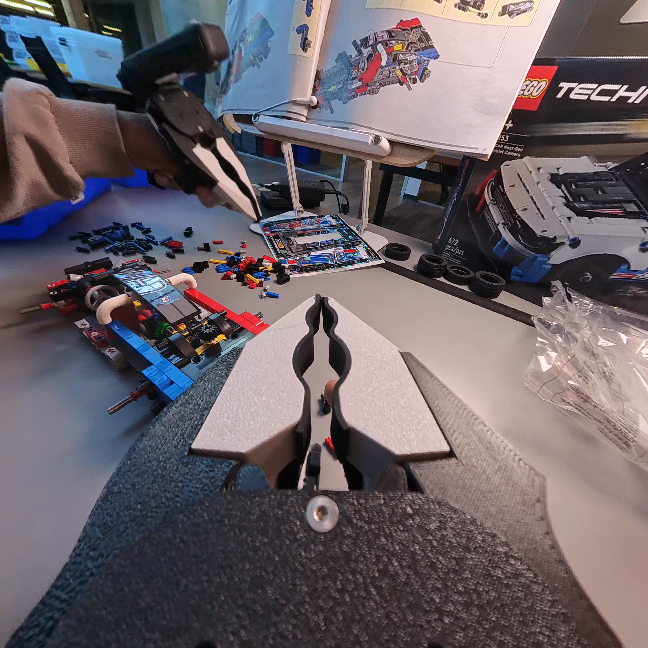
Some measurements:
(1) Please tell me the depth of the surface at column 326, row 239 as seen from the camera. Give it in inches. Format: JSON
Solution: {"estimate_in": 18.4}
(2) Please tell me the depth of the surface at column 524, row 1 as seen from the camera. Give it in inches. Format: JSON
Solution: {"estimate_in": 10.9}
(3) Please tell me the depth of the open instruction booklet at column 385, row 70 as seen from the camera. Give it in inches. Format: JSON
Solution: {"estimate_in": 12.8}
